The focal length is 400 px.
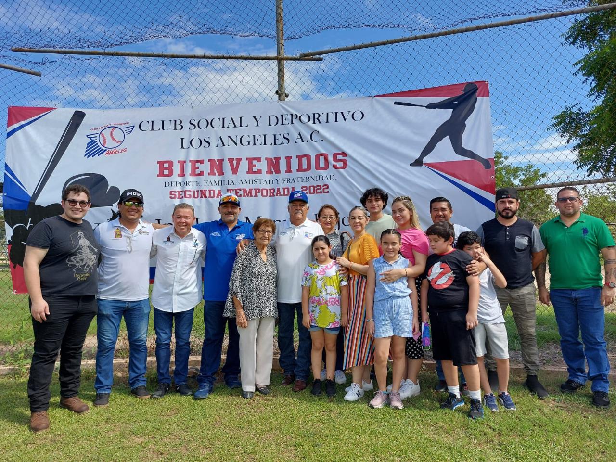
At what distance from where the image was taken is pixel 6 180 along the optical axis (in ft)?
15.1

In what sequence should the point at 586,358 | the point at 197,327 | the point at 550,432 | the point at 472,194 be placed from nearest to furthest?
1. the point at 550,432
2. the point at 586,358
3. the point at 472,194
4. the point at 197,327

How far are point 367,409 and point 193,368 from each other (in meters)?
1.97

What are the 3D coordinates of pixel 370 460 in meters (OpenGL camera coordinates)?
(0.39, -1.44, -2.53)

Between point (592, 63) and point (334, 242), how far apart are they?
899 cm

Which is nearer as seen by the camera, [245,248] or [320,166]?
[245,248]

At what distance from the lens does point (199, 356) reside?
441 cm

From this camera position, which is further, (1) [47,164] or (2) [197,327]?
(2) [197,327]

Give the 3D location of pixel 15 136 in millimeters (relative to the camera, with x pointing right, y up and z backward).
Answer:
(-3419, 1099, -4695)

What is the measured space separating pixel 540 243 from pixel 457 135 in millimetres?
1383

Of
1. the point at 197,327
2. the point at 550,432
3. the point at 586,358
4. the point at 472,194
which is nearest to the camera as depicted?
the point at 550,432

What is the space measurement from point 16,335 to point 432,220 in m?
5.42

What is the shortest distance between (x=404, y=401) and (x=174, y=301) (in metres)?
2.16

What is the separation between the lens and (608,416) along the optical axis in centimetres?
309

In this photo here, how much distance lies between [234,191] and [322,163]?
3.39 feet

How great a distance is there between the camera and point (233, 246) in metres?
3.73

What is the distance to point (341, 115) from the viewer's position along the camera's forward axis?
14.7ft

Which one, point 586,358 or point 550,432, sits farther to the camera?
point 586,358

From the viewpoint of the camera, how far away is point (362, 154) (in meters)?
4.40

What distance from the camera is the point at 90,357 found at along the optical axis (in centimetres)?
456

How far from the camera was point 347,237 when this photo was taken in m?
3.87

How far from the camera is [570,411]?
125 inches

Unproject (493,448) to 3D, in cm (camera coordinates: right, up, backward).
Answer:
(122, -143, -265)
